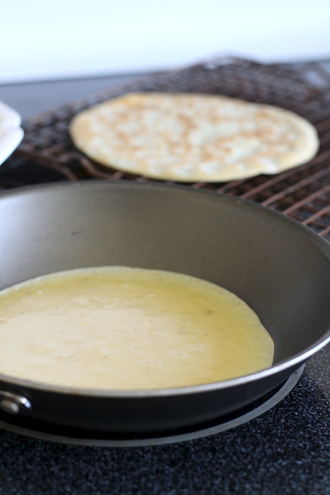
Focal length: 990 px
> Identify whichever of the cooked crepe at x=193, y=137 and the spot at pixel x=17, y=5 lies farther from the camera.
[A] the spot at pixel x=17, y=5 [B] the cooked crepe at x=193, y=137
A
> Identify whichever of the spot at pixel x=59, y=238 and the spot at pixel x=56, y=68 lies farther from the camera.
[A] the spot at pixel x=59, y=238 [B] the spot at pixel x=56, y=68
B
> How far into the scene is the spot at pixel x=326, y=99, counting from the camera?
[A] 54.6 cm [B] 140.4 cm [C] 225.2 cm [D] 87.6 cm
D
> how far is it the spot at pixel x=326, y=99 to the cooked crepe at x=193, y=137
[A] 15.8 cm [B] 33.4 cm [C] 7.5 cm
A
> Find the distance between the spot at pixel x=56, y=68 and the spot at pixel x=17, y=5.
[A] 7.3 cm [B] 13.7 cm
A
